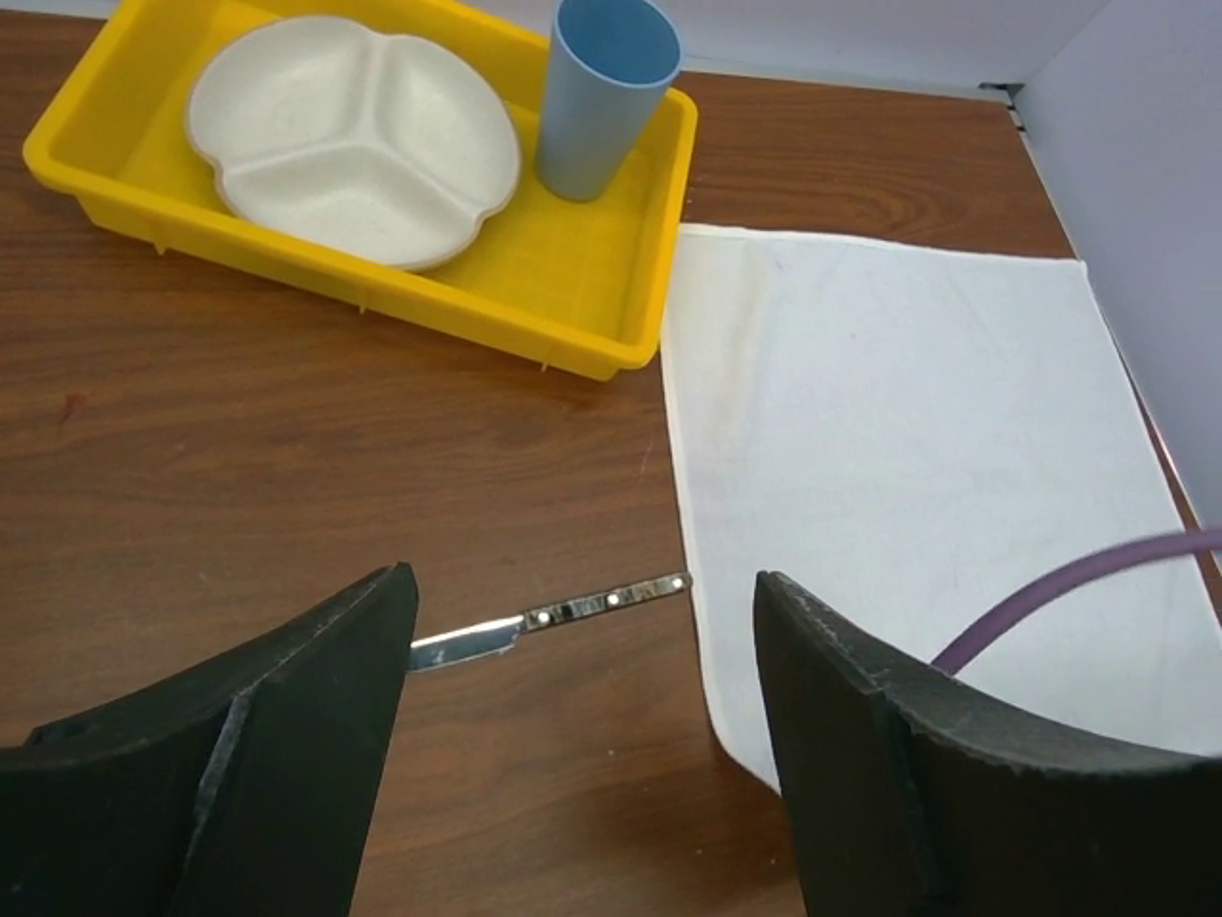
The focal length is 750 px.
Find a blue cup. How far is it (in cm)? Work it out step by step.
Location: (613, 58)
Endpoints: (546, 91), (656, 106)
Apparent size = sqrt((656 - 546)^2 + (106 - 91)^2) = 111 px
True size: about 7.4 cm
Depth = focal length * true size / apparent size = 750 * 7.4 / 111 = 50.0 cm
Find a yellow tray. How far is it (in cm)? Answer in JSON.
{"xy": [558, 285], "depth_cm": 54.6}
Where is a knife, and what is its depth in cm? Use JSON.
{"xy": [489, 639], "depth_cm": 44.6}
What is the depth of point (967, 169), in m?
0.749
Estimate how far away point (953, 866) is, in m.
0.063
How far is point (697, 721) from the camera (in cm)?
46.8
